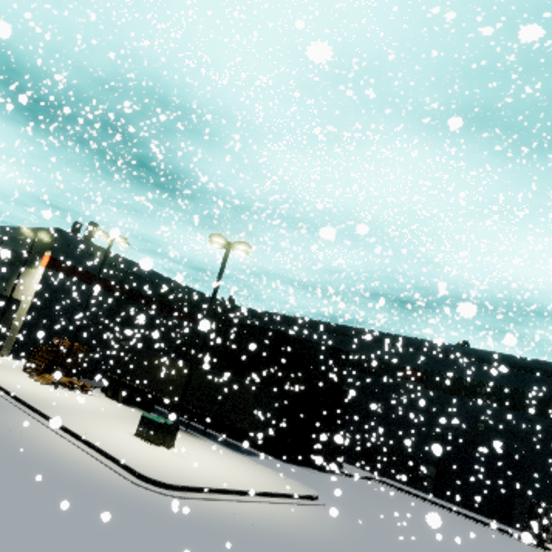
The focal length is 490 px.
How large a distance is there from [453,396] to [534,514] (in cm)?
820

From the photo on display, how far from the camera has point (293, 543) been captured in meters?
16.3

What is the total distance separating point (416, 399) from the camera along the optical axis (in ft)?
137

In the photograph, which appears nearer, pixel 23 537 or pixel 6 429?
pixel 23 537

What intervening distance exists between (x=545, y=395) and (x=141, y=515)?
31.8 meters

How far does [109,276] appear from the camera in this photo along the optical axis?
43976 millimetres

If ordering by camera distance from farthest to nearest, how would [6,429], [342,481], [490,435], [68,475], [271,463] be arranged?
[490,435] > [342,481] > [271,463] > [6,429] > [68,475]

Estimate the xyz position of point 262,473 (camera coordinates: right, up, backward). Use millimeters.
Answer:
(-854, -9119, -24717)

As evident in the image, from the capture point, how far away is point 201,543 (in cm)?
1340

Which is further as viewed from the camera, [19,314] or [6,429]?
[19,314]

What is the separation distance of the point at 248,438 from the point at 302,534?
58.8ft

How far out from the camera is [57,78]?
35.6 ft

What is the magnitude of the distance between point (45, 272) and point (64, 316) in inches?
166

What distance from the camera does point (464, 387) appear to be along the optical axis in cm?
4017

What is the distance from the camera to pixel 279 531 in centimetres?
1709

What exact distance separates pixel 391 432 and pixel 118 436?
85.8 feet

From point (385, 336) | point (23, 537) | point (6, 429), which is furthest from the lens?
point (385, 336)

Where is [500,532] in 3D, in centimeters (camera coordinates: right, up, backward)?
(1316, -1511, -3379)

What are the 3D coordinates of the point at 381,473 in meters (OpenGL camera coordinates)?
(7.73, -14.90, -41.60)

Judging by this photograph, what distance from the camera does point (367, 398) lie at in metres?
44.1

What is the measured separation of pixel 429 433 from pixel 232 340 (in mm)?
16197

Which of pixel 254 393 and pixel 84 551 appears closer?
pixel 84 551

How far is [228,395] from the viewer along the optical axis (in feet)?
107
